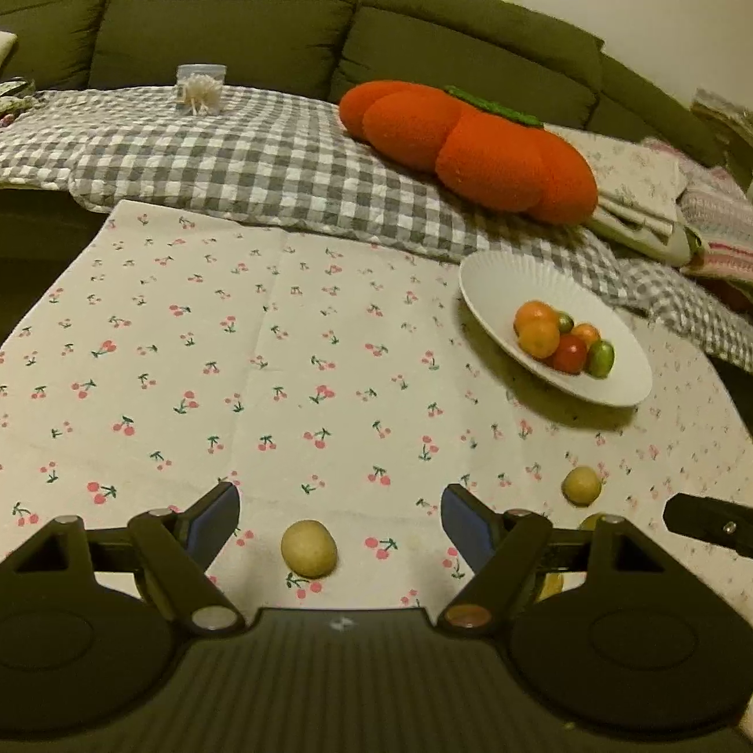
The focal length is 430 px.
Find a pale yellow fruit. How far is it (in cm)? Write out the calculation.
Pixel: (309, 547)
Endpoints: (285, 561), (333, 537)
Size in the image = √((333 - 285)² + (561 - 537)²) = 54 px
Real size ≈ 2.5 cm
Distance from the camera = focal length × real size / size in the image = 430 × 2.5 / 54 = 19.9 cm
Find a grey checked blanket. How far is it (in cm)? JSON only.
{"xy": [277, 158], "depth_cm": 41.0}
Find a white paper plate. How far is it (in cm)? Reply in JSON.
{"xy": [496, 281], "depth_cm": 39.9}
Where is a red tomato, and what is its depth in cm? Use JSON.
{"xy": [570, 357], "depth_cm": 34.0}
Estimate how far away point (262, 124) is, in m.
0.47
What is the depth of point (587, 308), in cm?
40.8
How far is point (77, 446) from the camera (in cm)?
21.1
